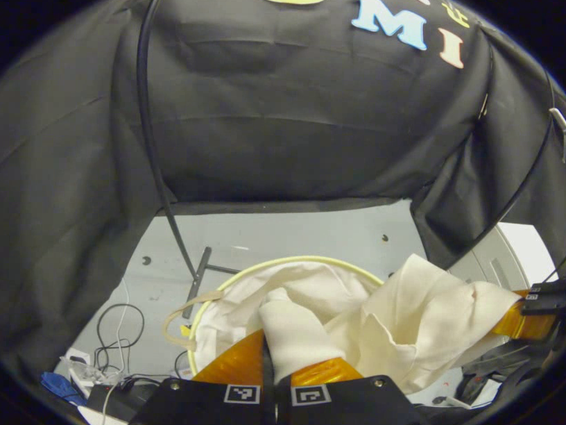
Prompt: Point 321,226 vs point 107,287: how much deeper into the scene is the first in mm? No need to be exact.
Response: around 152 mm

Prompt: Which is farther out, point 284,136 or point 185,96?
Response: point 284,136

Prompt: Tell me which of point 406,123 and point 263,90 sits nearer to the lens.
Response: point 263,90

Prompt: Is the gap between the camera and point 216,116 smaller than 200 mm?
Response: no

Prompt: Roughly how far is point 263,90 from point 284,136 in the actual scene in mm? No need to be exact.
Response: around 90 mm

